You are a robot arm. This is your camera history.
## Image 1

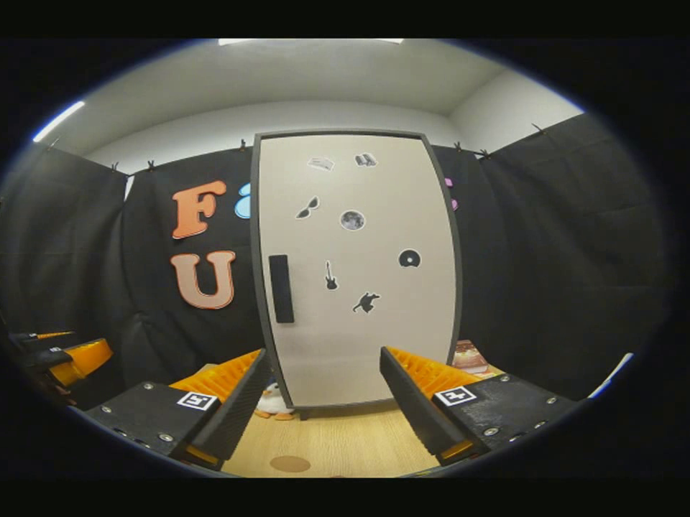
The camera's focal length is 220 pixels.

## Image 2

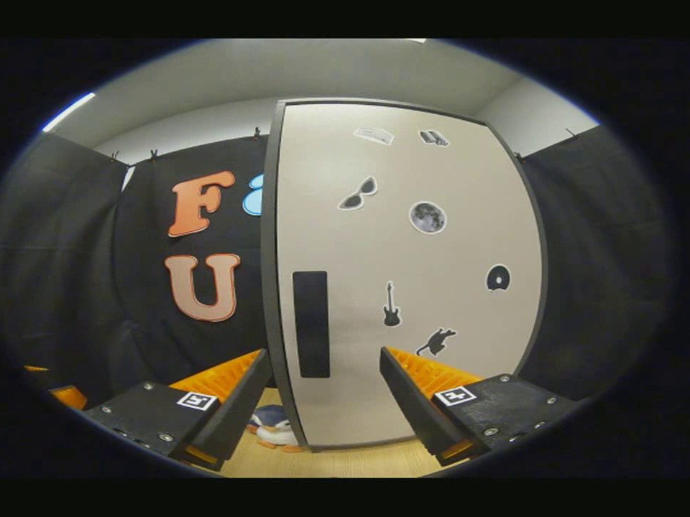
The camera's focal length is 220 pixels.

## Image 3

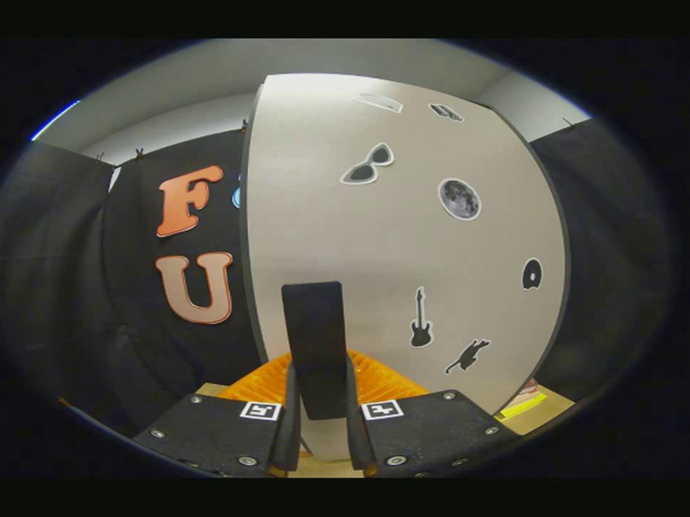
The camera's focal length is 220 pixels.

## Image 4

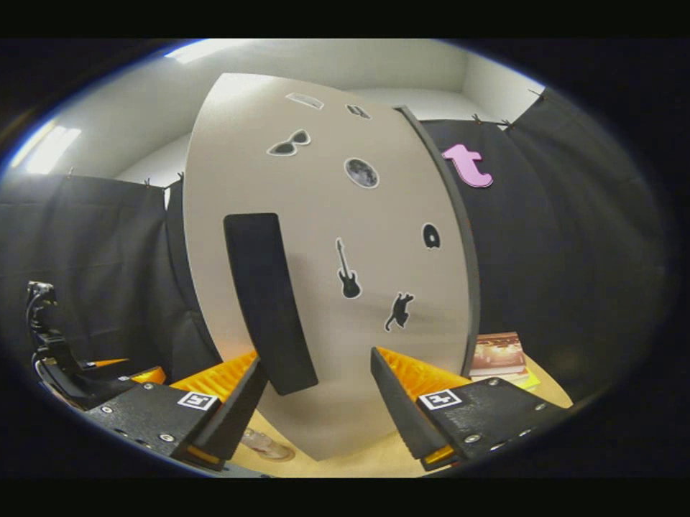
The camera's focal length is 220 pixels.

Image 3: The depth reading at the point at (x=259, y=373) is 10 centimeters.
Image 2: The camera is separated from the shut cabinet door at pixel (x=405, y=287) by 23 centimeters.
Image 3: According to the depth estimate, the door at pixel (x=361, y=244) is 16 centimeters from the camera.
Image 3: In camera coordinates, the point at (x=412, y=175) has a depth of 16 centimeters.
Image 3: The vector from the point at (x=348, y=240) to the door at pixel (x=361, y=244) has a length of 1 centimeter.
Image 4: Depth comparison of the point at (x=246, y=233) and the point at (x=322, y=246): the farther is the point at (x=322, y=246).
